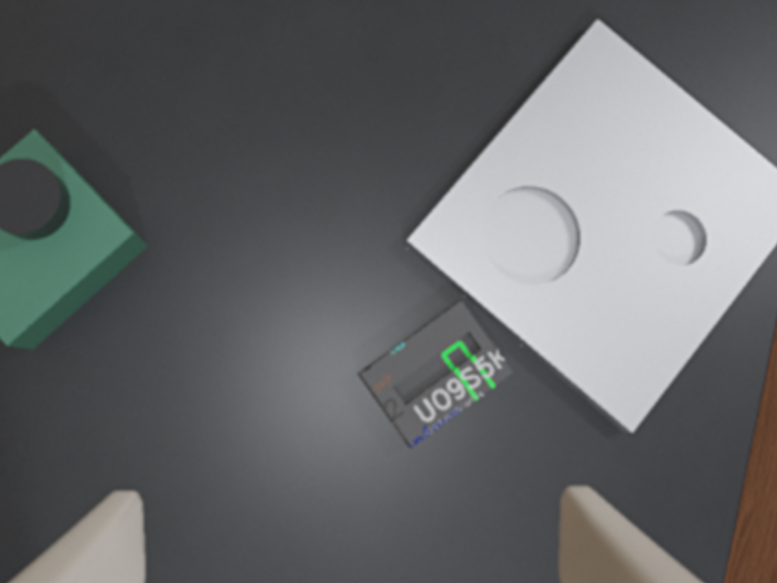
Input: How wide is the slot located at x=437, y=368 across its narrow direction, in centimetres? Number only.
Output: 1.1
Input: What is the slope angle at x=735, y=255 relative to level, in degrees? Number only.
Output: 0
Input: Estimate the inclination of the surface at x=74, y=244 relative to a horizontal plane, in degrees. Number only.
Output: 0
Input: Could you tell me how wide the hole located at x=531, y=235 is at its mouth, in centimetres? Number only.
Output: 5.2
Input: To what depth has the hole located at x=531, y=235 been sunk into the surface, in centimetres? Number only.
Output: 0.6
